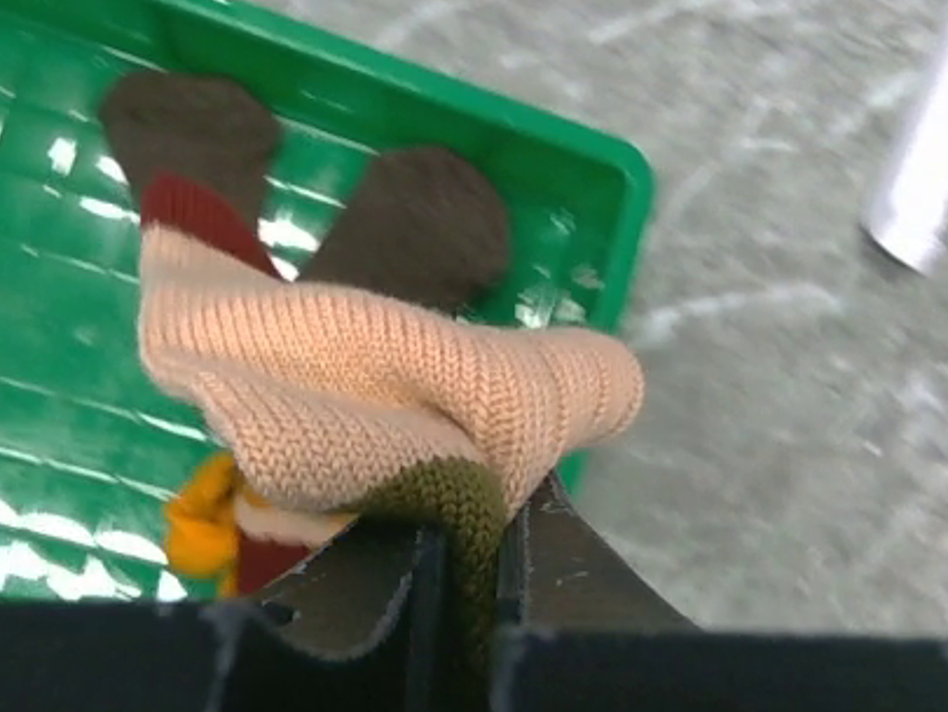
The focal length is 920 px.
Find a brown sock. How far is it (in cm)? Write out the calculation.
Pixel: (193, 125)
Opposite edges: (103, 126), (271, 156)
Apparent size = sqrt((271 - 103)^2 + (156 - 126)^2) = 171 px
Physical size: about 6.1 cm
Distance from the camera = focal length * physical size / apparent size = 920 * 6.1 / 171 = 32.8 cm
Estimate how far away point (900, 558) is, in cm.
43.2
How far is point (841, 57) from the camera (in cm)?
44.3
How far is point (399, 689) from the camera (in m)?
0.07
